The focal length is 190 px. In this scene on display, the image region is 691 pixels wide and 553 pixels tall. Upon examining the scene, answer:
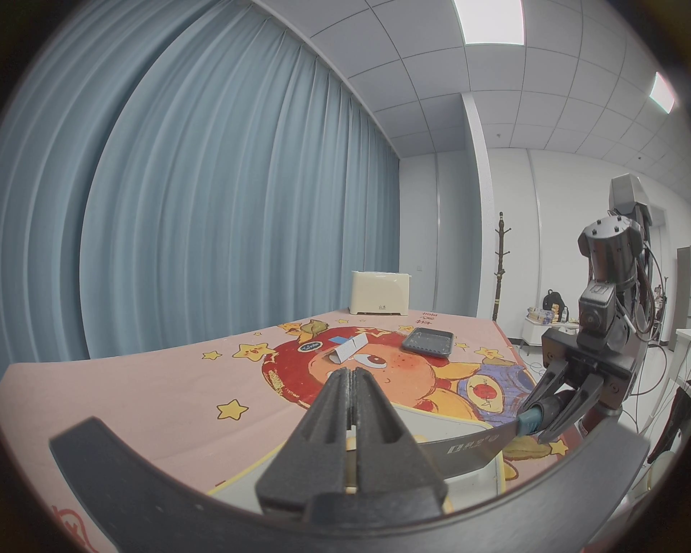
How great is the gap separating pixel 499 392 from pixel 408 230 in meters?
2.91

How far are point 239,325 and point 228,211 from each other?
0.56 meters

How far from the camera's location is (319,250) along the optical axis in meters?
1.37

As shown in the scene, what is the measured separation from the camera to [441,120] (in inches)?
71.30

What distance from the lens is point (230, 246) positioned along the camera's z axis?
80.0 centimetres

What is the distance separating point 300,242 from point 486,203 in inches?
61.96

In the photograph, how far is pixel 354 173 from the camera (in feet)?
5.60

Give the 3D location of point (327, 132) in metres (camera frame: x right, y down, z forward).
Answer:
(-0.145, -1.184, 1.320)

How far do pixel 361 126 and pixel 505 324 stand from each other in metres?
3.06

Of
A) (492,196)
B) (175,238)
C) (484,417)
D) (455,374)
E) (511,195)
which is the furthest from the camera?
(511,195)

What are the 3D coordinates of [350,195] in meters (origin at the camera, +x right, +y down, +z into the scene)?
(0.048, -0.743, 1.667)

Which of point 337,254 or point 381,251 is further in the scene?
point 381,251

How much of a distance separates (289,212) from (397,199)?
2.21 metres

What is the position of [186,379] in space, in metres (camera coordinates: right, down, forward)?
(-0.228, 0.150, 0.197)

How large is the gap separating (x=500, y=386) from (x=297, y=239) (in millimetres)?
1200

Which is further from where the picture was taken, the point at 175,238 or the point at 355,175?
the point at 355,175

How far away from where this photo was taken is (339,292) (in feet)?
5.30

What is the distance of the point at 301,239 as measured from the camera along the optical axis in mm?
1222

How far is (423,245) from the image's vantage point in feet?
9.00

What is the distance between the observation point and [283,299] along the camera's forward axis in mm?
1108

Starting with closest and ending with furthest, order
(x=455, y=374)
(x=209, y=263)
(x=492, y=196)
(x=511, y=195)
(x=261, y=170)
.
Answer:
1. (x=455, y=374)
2. (x=209, y=263)
3. (x=261, y=170)
4. (x=492, y=196)
5. (x=511, y=195)

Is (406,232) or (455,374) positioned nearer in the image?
(455,374)

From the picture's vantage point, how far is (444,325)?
562 millimetres
